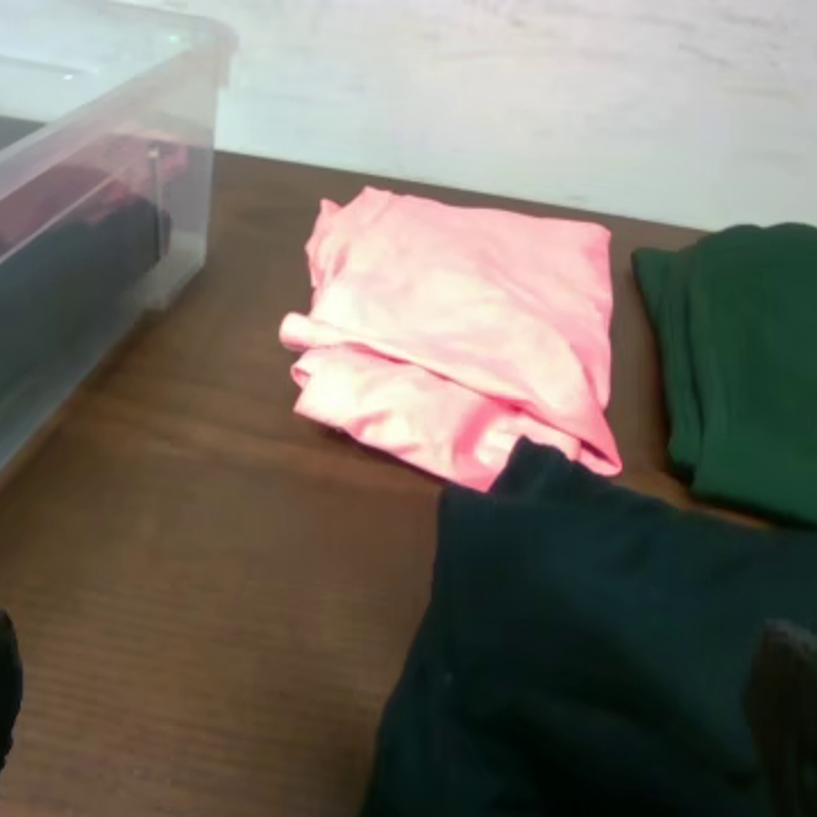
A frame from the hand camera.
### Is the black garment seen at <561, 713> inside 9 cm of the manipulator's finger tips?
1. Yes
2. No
2

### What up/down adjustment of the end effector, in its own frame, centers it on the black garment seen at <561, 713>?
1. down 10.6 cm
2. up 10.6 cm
1

